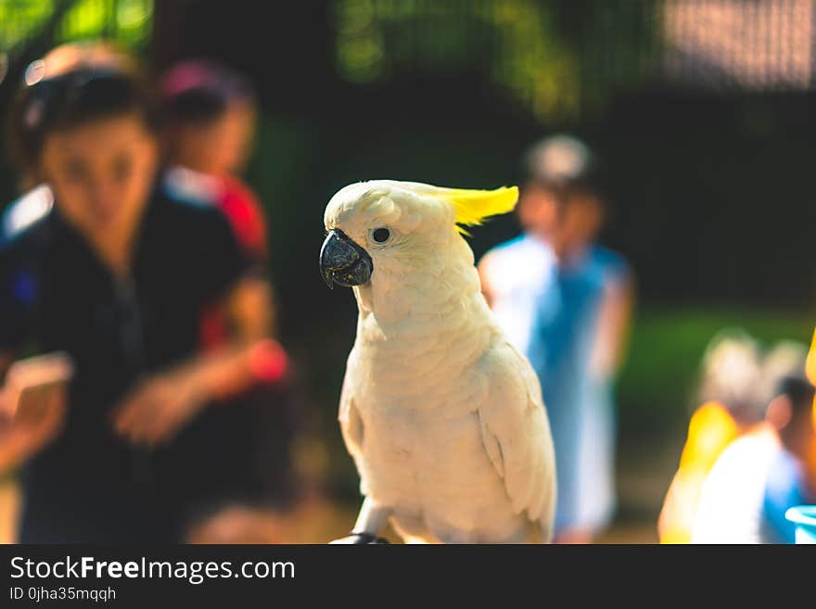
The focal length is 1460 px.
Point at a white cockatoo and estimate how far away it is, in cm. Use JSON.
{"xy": [434, 374], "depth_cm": 121.3}
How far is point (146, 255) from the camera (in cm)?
181.2
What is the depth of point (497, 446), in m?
1.25
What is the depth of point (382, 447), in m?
1.26
